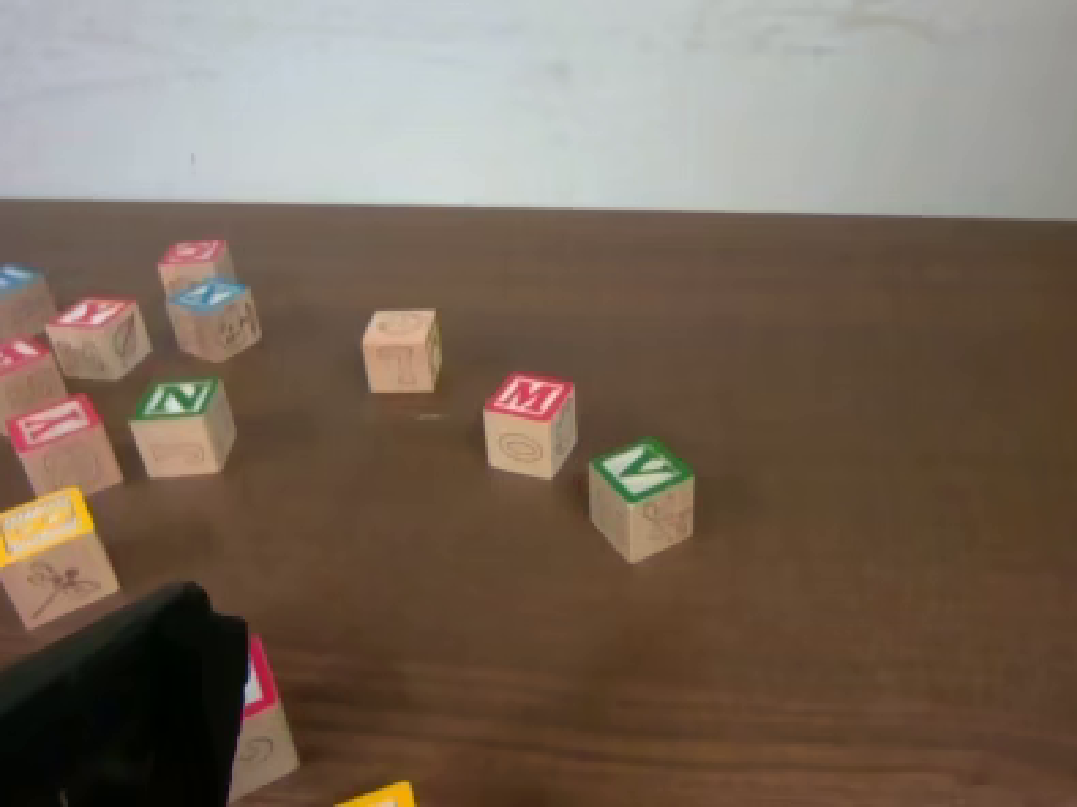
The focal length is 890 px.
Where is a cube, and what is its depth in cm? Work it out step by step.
Position in the image: (44, 546)
Endpoints: (27, 504), (70, 608)
Span in pixels = sqrt((70 - 27)^2 + (608 - 504)^2) = 113 px
Physical span: about 4.0 cm
Distance = focal length * physical span / span in pixels = 890 * 4.0 / 113 = 31.5 cm
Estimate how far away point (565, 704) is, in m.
0.282
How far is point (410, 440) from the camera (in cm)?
40.0
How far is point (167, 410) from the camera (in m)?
0.367
